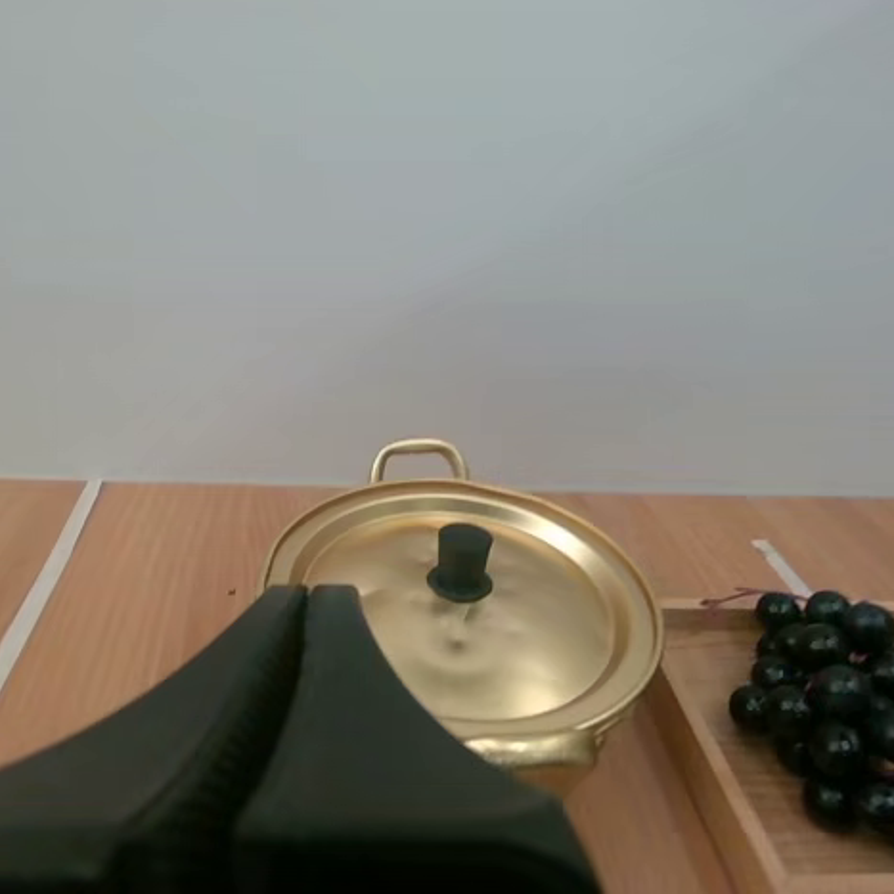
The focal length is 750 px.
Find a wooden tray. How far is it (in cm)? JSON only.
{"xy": [747, 797], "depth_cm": 30.6}
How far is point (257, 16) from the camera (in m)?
0.384
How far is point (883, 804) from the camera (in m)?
0.272
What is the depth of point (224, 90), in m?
0.400
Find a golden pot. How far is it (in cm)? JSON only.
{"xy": [535, 653], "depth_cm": 28.2}
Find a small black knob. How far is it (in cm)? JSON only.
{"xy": [458, 579], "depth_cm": 30.3}
